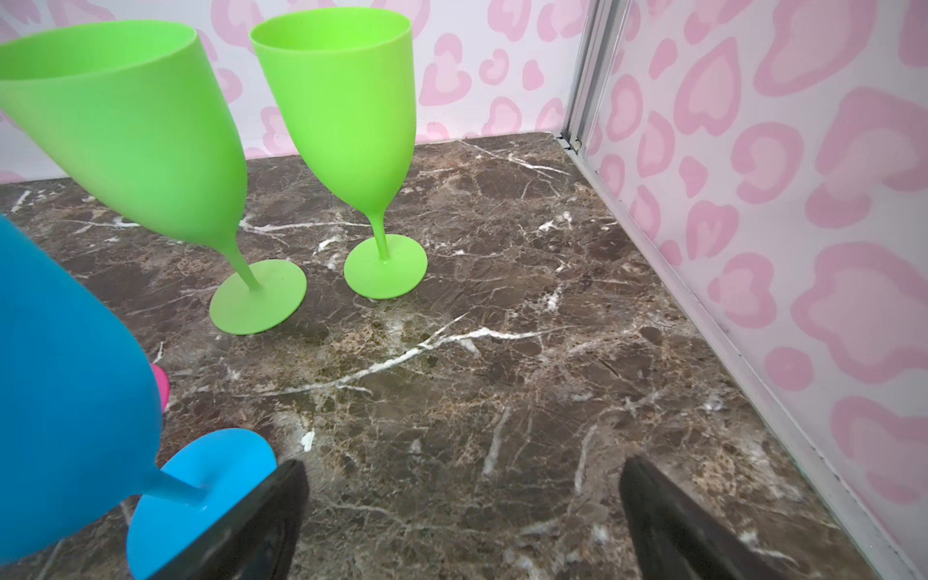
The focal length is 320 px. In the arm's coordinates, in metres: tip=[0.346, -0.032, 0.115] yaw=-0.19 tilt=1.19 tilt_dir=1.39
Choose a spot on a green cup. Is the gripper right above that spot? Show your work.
Green cup: at (111, 91)
Going straight down, the gripper lands at: (460, 532)
Error right in the image ≈ -0.139 m
Error up in the image ≈ 0.120 m
Image right, in the arm's axes = (cos(yaw), sin(yaw)) = (cos(-0.19), sin(-0.19)) = (0.982, -0.189)
Image up, in the arm's axes = (-sin(yaw), cos(yaw)) = (0.189, 0.982)
Move = error right × image right + error up × image up = -0.139 × (0.982, -0.189) + 0.120 × (0.189, 0.982) = (-0.114, 0.144) m
Goal = tip + move = (0.346, -0.032) + (-0.114, 0.144) = (0.232, 0.112) m
Distance to move = √((-0.114)² + 0.144²) = 0.184 m
Lined up (within 0.02 m)? 0.184 ≥ 0.02, so no
